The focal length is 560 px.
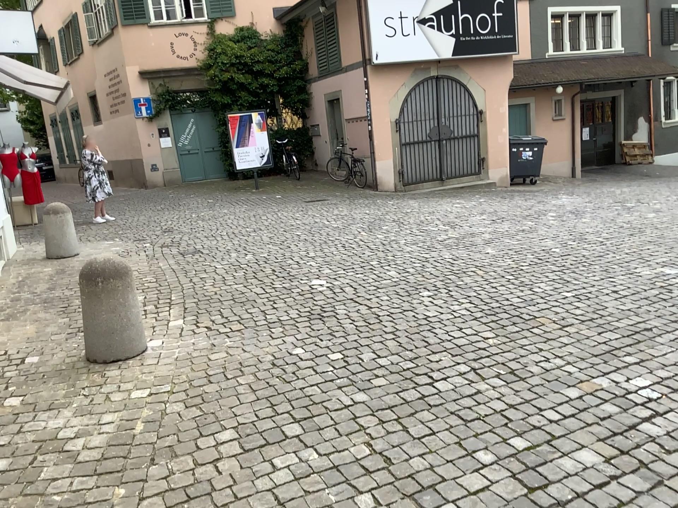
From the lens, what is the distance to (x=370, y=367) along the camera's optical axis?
11.1 feet

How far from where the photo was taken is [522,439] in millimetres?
2572

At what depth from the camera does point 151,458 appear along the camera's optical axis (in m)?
2.57

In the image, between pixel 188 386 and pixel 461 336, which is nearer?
pixel 188 386

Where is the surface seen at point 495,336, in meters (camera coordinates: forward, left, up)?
(3.77, -1.09, -0.55)

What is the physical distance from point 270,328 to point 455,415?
1728 millimetres

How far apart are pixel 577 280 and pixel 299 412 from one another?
10.3ft

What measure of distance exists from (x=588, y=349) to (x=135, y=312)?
9.66 feet

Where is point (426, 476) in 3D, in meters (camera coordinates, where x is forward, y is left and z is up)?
(2.35, -0.39, -0.93)

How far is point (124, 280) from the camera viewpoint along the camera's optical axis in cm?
375

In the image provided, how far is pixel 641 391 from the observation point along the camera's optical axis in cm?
295

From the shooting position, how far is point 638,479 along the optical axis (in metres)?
2.27

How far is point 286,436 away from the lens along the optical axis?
269cm

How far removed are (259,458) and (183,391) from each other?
0.86 m

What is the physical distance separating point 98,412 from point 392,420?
1.56m

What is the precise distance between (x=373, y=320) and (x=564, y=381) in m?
1.47

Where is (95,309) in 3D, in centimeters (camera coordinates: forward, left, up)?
(369, 156, -36)

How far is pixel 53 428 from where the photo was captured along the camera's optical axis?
113 inches

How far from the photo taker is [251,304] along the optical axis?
4.68 metres
